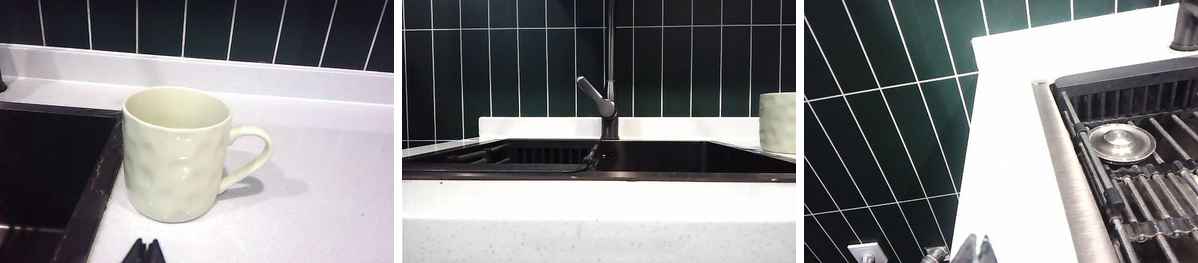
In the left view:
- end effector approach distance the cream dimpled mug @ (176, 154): 130 millimetres
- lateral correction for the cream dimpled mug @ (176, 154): Right: 3 millimetres
